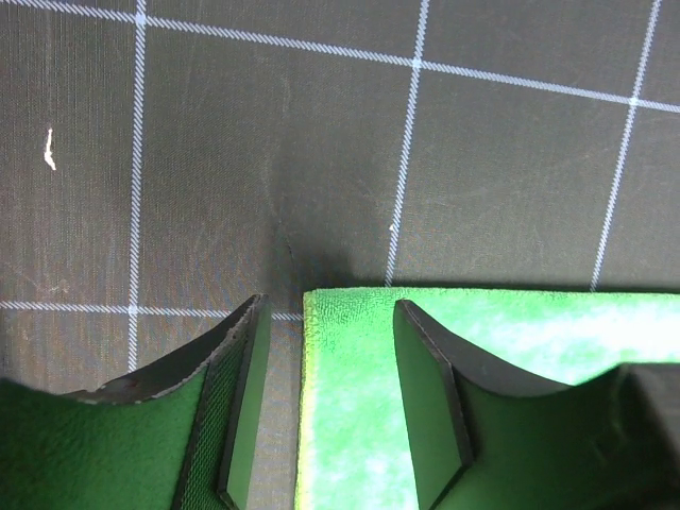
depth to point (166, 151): 15.7 cm
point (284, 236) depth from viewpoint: 17.1 cm
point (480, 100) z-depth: 17.4 cm
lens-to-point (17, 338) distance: 16.1 cm
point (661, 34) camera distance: 18.2 cm
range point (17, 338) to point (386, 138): 16.6 cm
